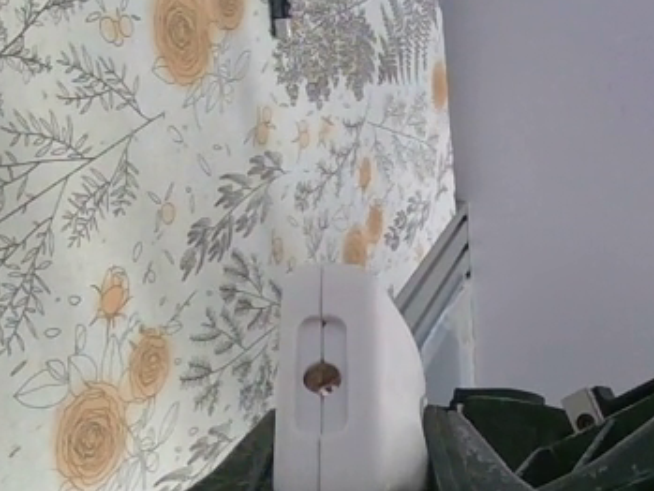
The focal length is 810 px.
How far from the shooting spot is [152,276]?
0.342m

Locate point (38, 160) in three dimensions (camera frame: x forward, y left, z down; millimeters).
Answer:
(284, 97, -28)

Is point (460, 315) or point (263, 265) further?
point (460, 315)

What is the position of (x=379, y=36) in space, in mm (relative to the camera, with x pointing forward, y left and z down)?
(561, -37, -140)

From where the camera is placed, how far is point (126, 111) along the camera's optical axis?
323mm

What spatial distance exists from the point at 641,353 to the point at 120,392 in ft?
1.940

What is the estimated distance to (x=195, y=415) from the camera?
0.373 meters

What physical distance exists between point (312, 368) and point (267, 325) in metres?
0.326

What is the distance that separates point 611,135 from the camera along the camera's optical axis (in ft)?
2.271

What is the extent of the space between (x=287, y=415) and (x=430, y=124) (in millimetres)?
582

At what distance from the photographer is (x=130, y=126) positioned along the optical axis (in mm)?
327

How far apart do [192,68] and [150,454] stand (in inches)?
6.59

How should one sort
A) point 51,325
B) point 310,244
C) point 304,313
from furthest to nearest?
point 310,244
point 51,325
point 304,313

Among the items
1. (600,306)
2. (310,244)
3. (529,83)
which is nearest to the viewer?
(310,244)

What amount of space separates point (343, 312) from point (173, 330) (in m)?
0.251

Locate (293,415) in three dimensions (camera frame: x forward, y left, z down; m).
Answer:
(0.105, 0.004, 0.022)

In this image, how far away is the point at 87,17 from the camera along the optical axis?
30.3 centimetres

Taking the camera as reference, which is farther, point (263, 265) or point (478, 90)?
point (478, 90)

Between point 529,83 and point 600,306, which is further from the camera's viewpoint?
point 600,306

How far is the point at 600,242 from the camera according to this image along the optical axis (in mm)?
736

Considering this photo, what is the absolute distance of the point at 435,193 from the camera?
690mm

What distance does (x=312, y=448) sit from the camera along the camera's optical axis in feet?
0.333

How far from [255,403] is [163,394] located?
8.3 centimetres
